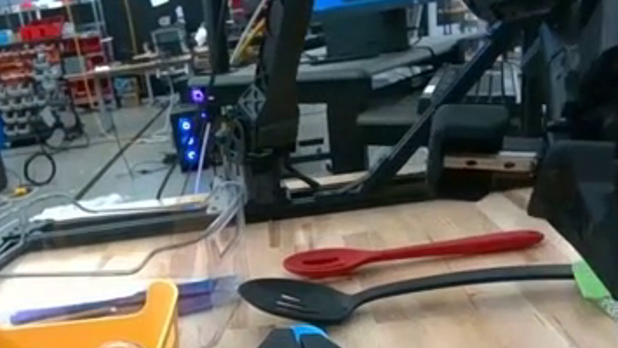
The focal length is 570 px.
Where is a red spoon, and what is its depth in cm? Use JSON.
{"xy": [322, 261], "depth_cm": 58.1}
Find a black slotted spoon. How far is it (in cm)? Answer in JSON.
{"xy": [303, 301], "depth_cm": 50.6}
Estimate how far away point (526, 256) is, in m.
0.543
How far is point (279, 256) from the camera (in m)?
0.637
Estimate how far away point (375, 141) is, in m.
0.999
